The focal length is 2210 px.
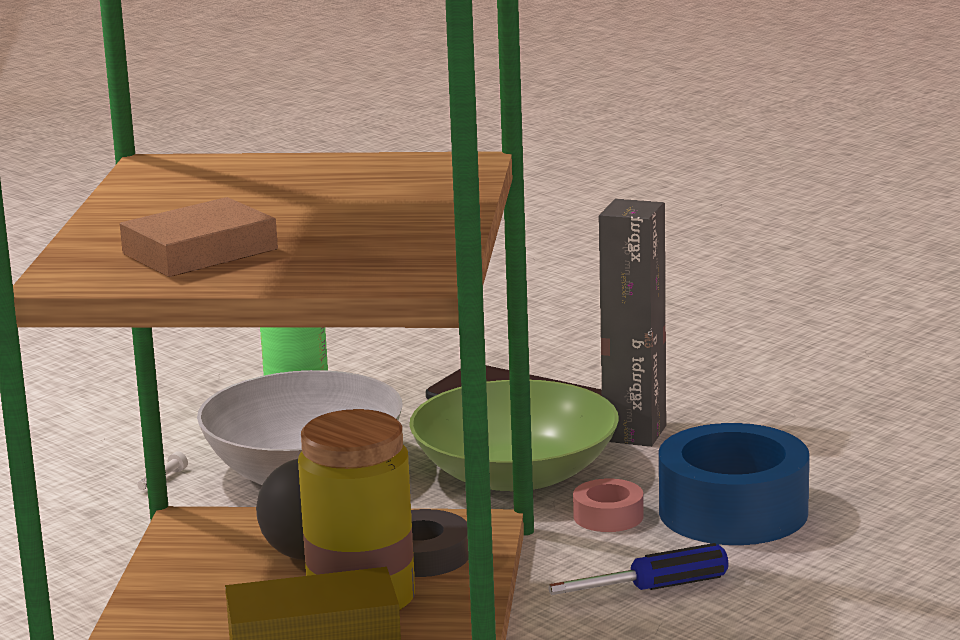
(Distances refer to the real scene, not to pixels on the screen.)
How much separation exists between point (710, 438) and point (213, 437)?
0.373 metres

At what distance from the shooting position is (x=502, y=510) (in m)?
1.614

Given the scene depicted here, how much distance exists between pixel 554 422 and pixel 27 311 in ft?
1.927

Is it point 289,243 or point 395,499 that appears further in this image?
point 395,499

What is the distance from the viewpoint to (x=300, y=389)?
1.785 meters

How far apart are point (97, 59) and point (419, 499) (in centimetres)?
151.5

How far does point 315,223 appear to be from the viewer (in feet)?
4.543

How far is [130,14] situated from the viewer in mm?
3285

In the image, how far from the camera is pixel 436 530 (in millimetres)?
1559

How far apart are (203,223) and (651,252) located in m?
0.477

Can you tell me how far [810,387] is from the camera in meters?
1.856

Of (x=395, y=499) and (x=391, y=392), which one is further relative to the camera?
(x=391, y=392)

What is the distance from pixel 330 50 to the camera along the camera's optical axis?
303.0 cm

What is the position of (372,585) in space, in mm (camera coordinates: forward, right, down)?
(1416, -69, 170)

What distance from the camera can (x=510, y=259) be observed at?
60.63 inches

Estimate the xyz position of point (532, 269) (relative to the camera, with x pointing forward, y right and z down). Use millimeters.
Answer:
(2159, 51, -49)

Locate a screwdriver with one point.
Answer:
(659, 570)
